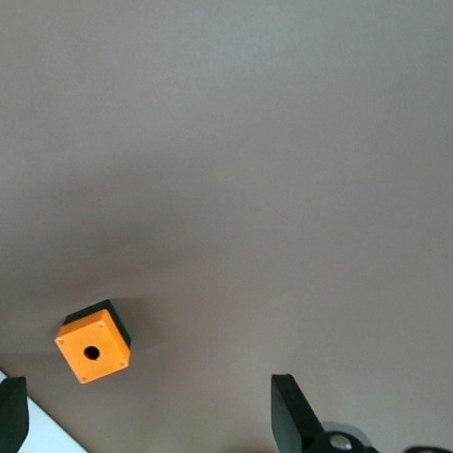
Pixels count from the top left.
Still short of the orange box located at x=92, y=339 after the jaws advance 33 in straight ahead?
no
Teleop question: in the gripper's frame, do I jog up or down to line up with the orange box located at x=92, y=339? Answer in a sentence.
In the end effector's frame, the vertical direction toward the orange box located at x=92, y=339 is down.
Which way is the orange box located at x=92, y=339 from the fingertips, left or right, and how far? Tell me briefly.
For the orange box located at x=92, y=339: 3.8 in left.
